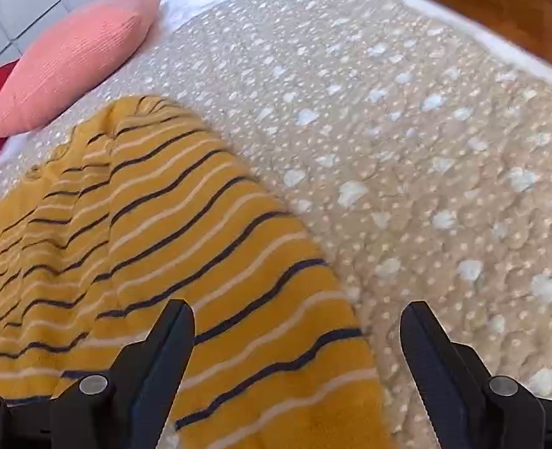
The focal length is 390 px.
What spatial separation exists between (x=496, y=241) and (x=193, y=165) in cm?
22.2

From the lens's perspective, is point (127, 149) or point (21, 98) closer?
point (127, 149)

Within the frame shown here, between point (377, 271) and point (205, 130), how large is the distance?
8.03 inches

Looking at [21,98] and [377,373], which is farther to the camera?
[21,98]

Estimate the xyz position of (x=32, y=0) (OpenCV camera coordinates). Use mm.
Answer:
(-1444, -1264, 1683)

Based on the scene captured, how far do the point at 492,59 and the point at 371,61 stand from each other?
0.354 ft

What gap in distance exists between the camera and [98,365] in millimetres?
239

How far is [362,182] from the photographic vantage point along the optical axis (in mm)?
243

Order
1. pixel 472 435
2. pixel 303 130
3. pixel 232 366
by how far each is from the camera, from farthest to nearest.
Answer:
pixel 303 130, pixel 232 366, pixel 472 435

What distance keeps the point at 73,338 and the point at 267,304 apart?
16.5 cm

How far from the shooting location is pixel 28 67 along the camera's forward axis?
0.632m

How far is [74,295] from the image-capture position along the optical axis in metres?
0.295

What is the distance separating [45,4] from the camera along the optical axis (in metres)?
1.724

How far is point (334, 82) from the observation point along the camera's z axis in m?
0.324

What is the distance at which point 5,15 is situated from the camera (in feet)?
5.542

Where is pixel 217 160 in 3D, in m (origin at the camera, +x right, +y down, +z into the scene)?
(-0.044, -0.048, 0.290)

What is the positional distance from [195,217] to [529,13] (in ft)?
5.195

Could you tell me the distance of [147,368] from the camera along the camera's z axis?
0.275 feet

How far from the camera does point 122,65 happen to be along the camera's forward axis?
696 mm

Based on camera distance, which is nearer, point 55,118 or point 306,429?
point 306,429

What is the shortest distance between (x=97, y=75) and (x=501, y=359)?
752 mm

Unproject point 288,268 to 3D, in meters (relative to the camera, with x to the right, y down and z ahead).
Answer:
(0.007, 0.024, 0.213)

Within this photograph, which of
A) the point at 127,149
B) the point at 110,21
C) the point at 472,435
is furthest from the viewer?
the point at 110,21
